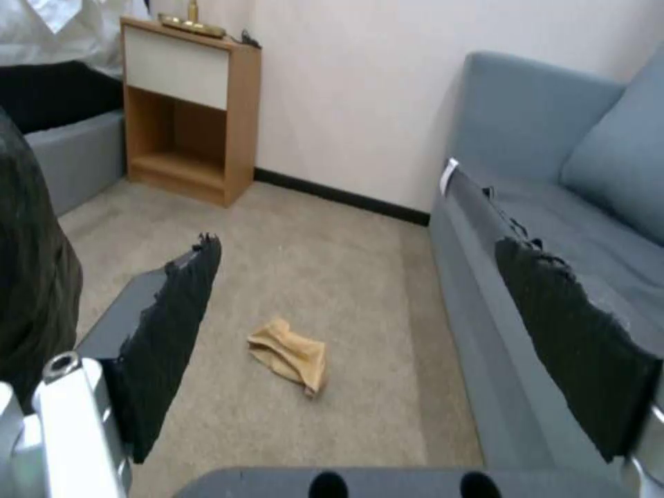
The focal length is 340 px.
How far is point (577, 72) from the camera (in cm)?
117.4
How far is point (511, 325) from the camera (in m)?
0.578
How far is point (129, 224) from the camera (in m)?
1.058
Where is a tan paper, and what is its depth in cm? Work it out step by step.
Position in the image: (296, 357)
Opposite edges: (259, 329), (325, 376)
Span in the image = √((325 - 259)² + (376 - 329)²) = 81 px
Physical span ≈ 16.8 cm
Distance from the camera = focal length × physical span / span in the image = 340 × 16.8 / 81 = 70.5 cm
